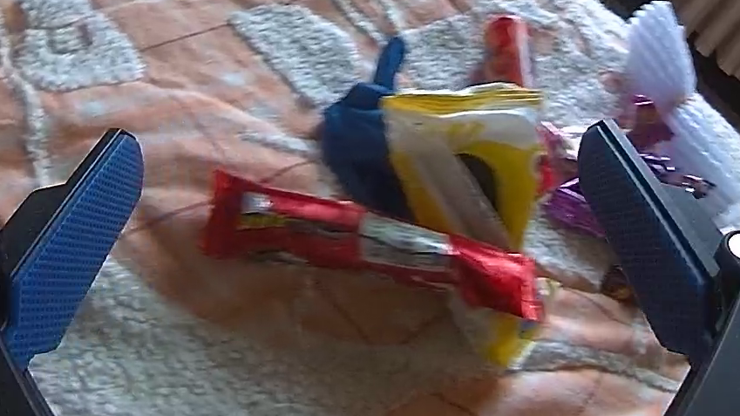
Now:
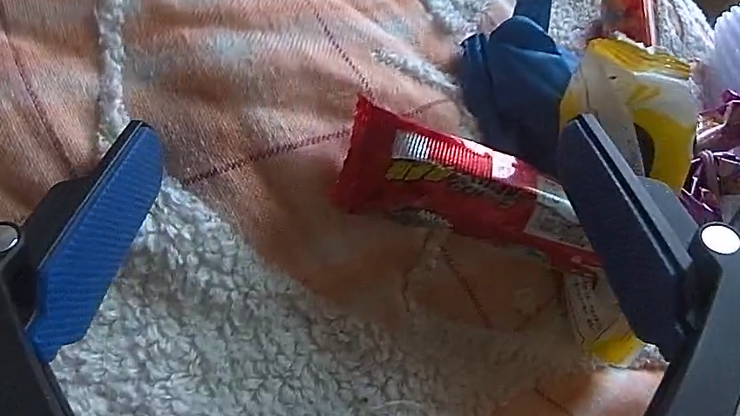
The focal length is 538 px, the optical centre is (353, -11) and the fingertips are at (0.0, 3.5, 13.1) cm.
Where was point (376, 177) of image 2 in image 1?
[235, 229]
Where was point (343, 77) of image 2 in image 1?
[210, 158]
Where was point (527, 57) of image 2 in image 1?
[372, 117]
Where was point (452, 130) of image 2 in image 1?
[305, 186]
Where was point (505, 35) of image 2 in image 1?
[352, 101]
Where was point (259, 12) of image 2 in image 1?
[142, 118]
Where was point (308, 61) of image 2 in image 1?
[181, 150]
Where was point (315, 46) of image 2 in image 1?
[187, 138]
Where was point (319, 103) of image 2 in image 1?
[191, 179]
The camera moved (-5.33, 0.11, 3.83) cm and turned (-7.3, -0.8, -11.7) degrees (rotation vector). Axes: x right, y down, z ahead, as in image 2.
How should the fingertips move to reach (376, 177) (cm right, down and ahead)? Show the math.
Match in image 1: (235, 229)
Lens distortion: too large to triangulate
Estimated depth ≈ 12.5 cm
Right of the camera ≈ 0.6 cm
Down from the camera ≈ 4.6 cm
From the fingertips = (right, down, depth) − fingertips = (0.6, 4.6, 12.5) − (0.0, 3.5, 13.1) = (0.6, 1.1, -0.6) cm
If I closed now, would that point be between the fingertips? yes
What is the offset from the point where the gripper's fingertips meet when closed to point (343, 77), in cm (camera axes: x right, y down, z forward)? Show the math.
Match in image 1: (210, 158)
Lens distortion: too large to triangulate
Estimated depth ≈ 14.7 cm
Right of the camera = (x − centre x) × depth ÷ focal length = (343 − 353) × 14.7 ÷ 538 = -0.3 cm
Down from the camera = (y − centre y) × depth ÷ focal length = (77 − (-11)) × 14.7 ÷ 538 = 2.4 cm
From the fingertips = (right, down, depth) − fingertips = (-0.3, 2.4, 14.7) − (0.0, 3.5, 13.1) = (-0.3, -1.1, 1.6) cm
If I closed now, would that point be between the fingertips? no
